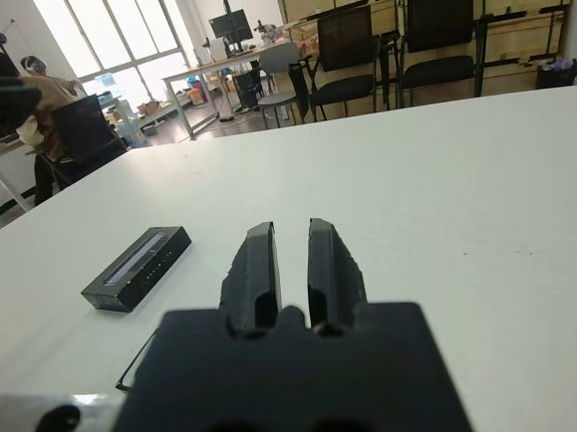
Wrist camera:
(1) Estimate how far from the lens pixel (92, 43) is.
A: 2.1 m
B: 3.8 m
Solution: B: 3.8 m
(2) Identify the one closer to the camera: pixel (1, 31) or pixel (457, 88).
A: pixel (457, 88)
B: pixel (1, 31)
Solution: A: pixel (457, 88)
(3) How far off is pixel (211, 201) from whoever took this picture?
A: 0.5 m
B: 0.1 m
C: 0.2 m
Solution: A: 0.5 m
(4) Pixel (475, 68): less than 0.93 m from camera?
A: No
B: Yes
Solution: A: No
